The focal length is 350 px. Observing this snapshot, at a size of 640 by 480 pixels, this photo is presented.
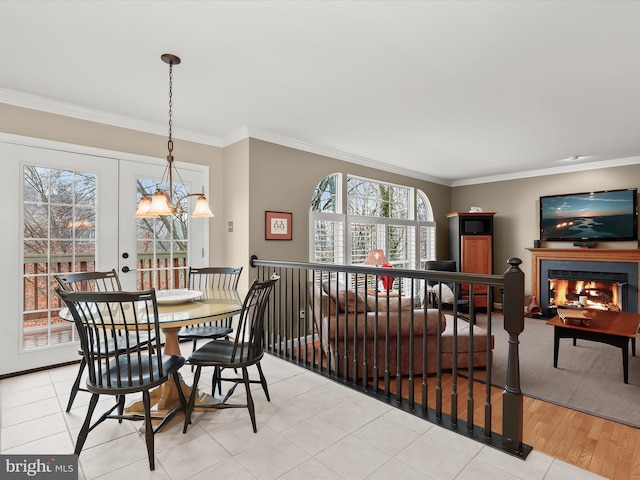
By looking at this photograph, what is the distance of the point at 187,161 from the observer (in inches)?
162

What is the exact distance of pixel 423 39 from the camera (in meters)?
2.28

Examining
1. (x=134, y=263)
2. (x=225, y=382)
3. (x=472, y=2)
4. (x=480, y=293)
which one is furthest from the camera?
(x=480, y=293)

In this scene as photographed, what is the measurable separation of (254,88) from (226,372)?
2.48 m

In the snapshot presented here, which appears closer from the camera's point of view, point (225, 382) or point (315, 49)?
point (315, 49)

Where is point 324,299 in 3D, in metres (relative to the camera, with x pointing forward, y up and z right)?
(3.17, -0.53, 0.04)

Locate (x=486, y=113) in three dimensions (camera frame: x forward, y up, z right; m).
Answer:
(3.57, 1.27, 1.68)

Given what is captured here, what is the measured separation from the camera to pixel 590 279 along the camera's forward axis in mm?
5648

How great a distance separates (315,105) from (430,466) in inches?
116

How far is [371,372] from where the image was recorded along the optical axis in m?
3.12

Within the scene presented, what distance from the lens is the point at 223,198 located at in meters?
4.41

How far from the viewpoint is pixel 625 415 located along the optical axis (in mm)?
2535

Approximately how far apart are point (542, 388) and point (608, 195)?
4.20 metres

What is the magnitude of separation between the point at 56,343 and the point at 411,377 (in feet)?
10.5

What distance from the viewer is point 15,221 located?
3.06 metres

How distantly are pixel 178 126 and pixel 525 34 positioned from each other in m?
3.34

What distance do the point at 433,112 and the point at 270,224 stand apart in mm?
2138

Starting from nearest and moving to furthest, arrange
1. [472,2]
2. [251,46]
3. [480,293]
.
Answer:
[472,2]
[251,46]
[480,293]

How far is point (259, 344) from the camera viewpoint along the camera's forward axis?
2.35 metres

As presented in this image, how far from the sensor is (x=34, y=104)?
3127 millimetres

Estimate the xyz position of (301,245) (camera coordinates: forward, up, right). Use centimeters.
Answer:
(457, -7, -24)

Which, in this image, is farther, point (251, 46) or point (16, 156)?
point (16, 156)

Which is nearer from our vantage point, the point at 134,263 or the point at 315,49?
the point at 315,49
